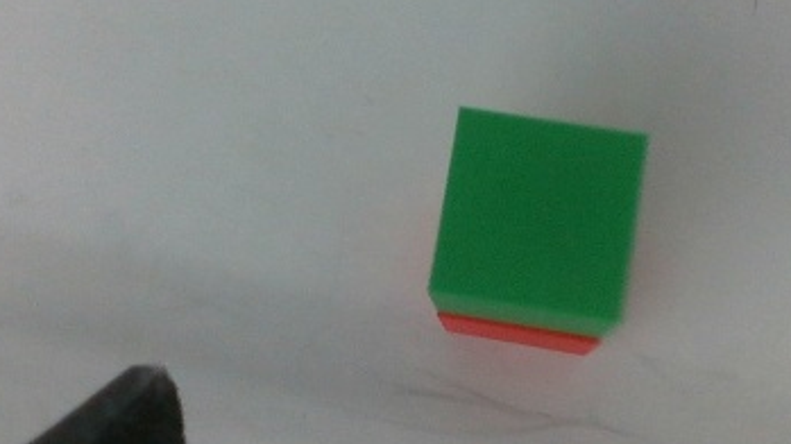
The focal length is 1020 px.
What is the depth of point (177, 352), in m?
0.371
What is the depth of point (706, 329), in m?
0.360
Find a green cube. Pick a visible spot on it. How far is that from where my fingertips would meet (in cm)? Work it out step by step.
Where the fingertips would meet: pixel (498, 442), depth ≈ 11.9 cm
Green cube: pixel (542, 189), depth ≈ 26.8 cm
Forward = object depth - fingertip depth = 26.8 - 11.9 = 14.9 cm
Right of the fingertips ≈ 2.0 cm
Down from the fingertips ≈ -2.6 cm
Straight-line distance = sqrt(forward^2 + right^2 + down^2) = sqrt(14.9^2 + 2.0^2 + (-2.6)^2) = 15.3 cm
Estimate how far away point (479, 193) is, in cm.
26.8
